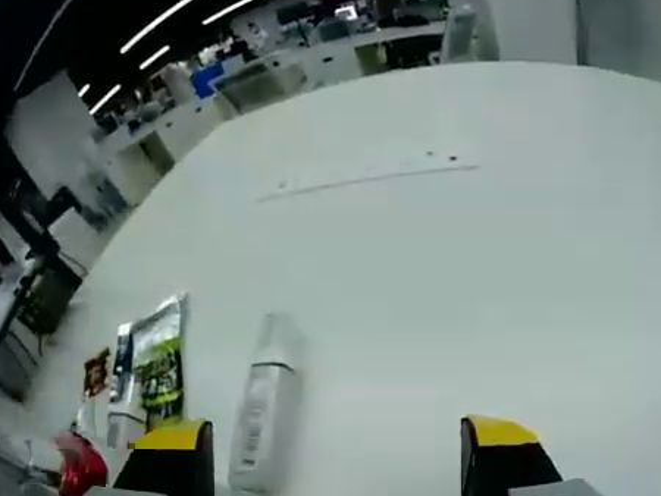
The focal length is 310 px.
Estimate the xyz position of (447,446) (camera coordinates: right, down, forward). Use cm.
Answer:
(6.6, 11.0, 13.9)

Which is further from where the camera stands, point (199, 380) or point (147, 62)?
point (147, 62)

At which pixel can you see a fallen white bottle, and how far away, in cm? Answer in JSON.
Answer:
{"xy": [260, 402], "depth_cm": 16.7}

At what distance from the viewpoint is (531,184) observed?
0.271 m

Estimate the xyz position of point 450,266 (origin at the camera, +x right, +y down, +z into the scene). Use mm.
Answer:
(94, 13, 233)

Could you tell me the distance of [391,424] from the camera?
16.1 cm

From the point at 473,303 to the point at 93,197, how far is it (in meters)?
4.642

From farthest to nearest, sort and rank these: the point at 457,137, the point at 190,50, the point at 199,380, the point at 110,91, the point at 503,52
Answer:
the point at 190,50, the point at 110,91, the point at 503,52, the point at 457,137, the point at 199,380

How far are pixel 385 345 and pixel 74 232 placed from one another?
7.189 ft

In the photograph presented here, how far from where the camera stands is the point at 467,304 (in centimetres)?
20.3

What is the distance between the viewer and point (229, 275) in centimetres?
32.2

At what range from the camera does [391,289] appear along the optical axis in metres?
0.237

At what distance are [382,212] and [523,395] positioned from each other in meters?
0.217

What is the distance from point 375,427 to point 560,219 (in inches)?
9.31

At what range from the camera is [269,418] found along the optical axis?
0.523 feet

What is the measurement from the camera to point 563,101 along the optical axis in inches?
15.76

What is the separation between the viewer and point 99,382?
0.273 m

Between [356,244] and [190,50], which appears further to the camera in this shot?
[190,50]
